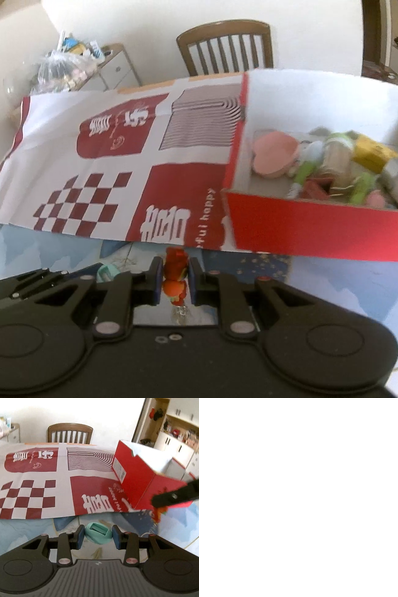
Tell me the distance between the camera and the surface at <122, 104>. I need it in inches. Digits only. 21.0
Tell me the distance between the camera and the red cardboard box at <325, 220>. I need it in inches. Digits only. 6.1
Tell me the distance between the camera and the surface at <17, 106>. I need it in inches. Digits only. 27.0
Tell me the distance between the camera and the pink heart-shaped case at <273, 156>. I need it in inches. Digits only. 11.2
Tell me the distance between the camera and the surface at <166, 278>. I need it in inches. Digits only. 5.0
